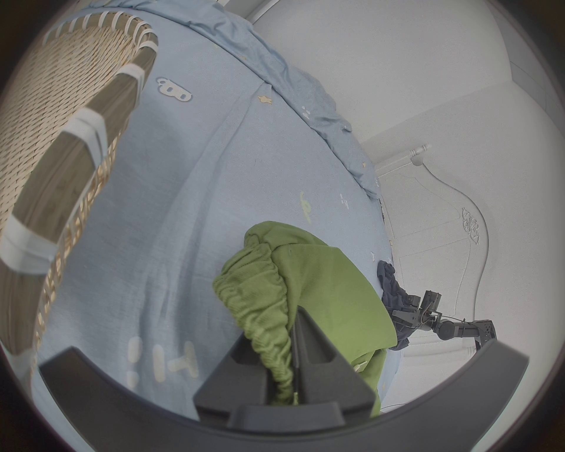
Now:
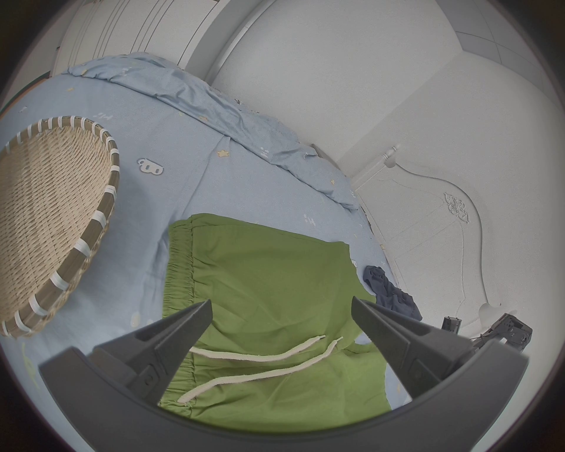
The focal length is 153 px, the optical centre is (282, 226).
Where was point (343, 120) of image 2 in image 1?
[377, 103]
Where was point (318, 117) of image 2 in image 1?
[353, 94]
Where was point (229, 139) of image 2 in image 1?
[270, 86]
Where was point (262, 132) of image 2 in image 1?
[307, 90]
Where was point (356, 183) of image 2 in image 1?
[377, 172]
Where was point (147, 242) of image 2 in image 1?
[157, 200]
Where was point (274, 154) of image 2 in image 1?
[316, 117]
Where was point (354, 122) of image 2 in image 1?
[388, 108]
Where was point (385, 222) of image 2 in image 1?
[398, 218]
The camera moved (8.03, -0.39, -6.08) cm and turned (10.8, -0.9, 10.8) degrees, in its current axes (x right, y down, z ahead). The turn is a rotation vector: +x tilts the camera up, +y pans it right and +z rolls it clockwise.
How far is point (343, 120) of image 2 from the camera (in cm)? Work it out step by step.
Match in image 1: (377, 103)
Lens distortion: too large to triangulate
Depth by eye ≈ 130.0 cm
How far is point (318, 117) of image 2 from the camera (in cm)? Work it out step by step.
Match in image 1: (353, 94)
Lens distortion: too large to triangulate
Depth by eye ≈ 127.9 cm
